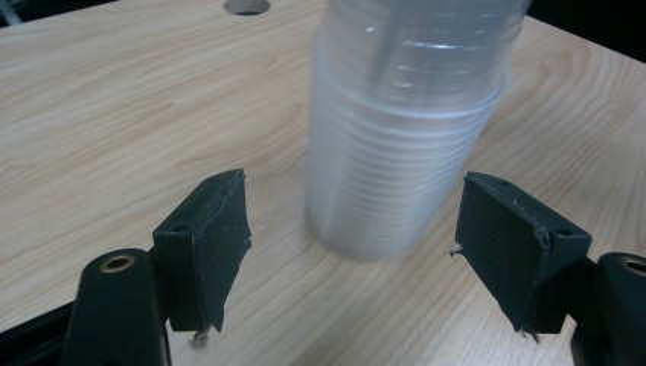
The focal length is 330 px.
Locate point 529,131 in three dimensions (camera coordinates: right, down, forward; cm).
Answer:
(15.7, -3.9, 25.1)

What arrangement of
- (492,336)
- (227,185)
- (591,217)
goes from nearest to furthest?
(227,185), (492,336), (591,217)

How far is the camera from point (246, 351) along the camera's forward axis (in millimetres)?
144

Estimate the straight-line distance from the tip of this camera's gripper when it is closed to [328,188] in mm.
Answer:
34

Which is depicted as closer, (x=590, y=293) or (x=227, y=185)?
(x=590, y=293)

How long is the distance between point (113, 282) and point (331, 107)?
83 mm

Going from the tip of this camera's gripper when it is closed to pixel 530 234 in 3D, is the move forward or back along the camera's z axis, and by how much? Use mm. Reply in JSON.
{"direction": "back", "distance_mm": 41}

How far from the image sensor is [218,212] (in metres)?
0.080

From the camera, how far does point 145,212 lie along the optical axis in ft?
0.610

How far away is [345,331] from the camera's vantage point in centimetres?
15.2

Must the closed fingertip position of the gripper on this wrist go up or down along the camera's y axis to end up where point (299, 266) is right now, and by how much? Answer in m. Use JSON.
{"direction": "down", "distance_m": 0.035}

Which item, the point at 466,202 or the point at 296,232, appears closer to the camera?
the point at 466,202

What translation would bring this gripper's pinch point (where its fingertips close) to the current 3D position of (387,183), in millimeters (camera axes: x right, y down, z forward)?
(15, -7, 14)

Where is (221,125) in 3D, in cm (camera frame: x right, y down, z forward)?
(-7.2, -4.1, 23.4)

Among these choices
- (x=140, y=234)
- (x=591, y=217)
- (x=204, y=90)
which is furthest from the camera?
(x=204, y=90)

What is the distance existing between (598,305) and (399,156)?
0.068m

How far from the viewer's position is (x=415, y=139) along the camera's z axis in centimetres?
11.0

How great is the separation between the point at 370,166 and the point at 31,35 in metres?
0.350

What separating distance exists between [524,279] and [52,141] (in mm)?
269

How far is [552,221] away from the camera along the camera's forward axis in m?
0.072

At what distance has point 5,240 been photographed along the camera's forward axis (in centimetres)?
17.0

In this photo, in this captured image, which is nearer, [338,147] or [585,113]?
[338,147]

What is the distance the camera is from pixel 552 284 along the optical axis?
70 millimetres

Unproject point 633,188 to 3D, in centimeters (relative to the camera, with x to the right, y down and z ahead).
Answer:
(20.8, 0.3, 22.0)

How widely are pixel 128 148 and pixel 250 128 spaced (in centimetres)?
8.0

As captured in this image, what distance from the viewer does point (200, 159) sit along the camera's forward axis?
21.3 centimetres

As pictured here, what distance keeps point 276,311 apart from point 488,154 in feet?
0.581
